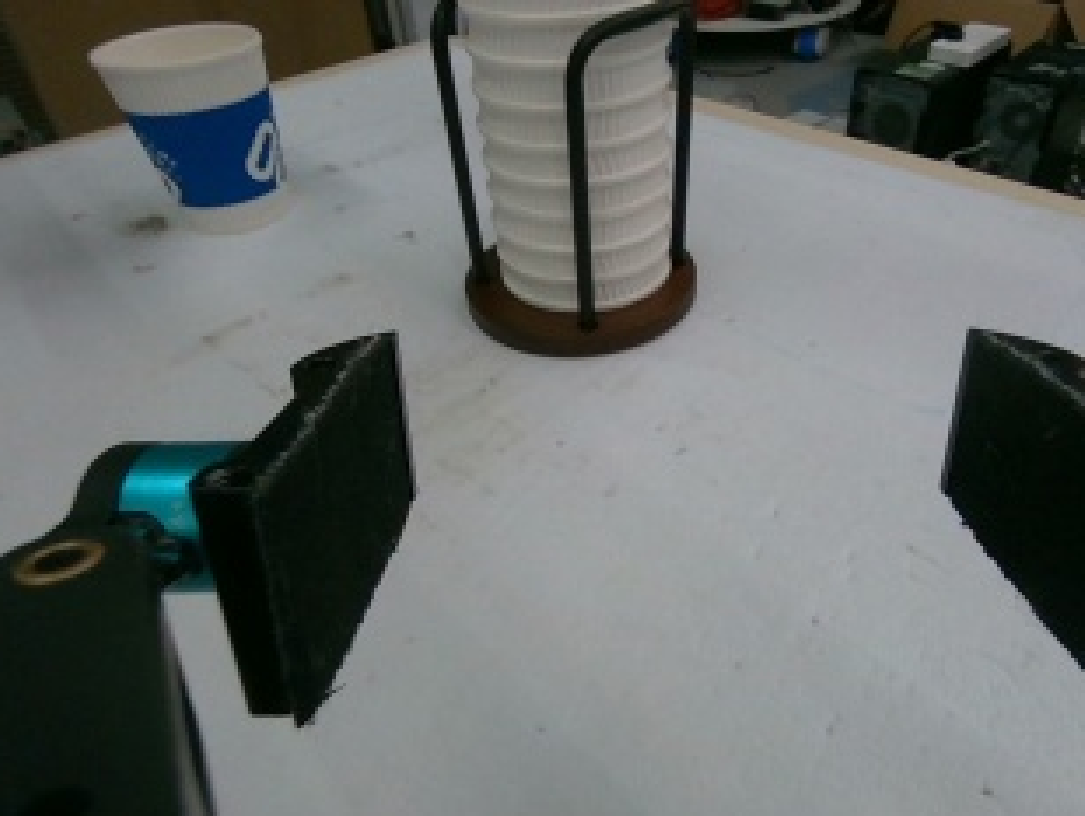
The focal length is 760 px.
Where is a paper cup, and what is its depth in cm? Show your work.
Position in the image: (183, 75)
Edge pixels: (140, 141), (270, 116)
Size in pixels = sqrt((270 - 140)^2 + (141 - 116)^2) = 132 px
True size ≈ 6.4 cm
Depth = focal length * true size / size in pixels = 760 * 6.4 / 132 = 36.8 cm
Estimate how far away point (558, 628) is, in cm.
22.1
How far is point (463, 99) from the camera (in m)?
0.585
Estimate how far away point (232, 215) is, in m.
0.415
